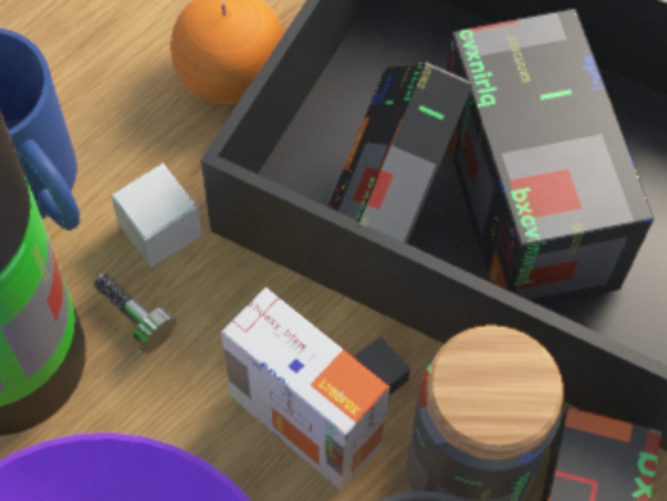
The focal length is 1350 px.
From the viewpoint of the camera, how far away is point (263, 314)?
616 millimetres

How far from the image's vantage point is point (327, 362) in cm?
60.6

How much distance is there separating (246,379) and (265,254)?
99mm

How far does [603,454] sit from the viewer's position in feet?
2.09

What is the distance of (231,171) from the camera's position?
661 millimetres

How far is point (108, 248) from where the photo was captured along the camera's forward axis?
72.5 centimetres

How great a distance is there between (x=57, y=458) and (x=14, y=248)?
0.439ft

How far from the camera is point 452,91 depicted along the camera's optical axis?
65.1 cm

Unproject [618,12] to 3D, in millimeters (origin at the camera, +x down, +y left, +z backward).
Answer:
(-126, -151, -733)

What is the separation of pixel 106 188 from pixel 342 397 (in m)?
0.22

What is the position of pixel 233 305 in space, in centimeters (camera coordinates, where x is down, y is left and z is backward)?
(2.9, 5.3, -71.1)

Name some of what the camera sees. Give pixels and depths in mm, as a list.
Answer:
- bolt (144, 322): 680 mm
- box (305, 388): 600 mm

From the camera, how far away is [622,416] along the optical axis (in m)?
0.67

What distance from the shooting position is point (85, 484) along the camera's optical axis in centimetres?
64.3

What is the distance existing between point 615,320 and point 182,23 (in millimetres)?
278
